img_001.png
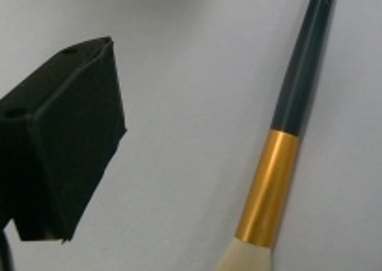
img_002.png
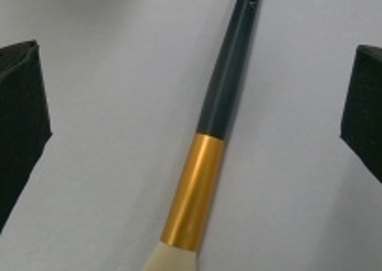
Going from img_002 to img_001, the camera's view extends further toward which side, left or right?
left
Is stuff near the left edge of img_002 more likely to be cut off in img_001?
no
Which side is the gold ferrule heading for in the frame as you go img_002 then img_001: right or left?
right
